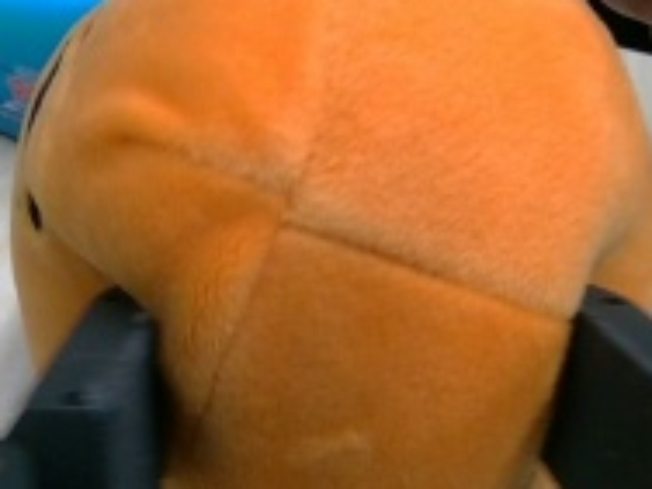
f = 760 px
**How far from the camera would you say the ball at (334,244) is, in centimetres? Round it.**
It's 8 centimetres away.

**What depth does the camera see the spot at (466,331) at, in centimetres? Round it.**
Depth: 8 centimetres.

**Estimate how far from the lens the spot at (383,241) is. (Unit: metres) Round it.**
About 0.08 metres.

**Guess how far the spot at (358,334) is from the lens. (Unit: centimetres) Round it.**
8 centimetres, roughly.

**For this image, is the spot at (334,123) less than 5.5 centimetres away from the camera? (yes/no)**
no

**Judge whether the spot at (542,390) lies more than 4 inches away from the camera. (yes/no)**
no

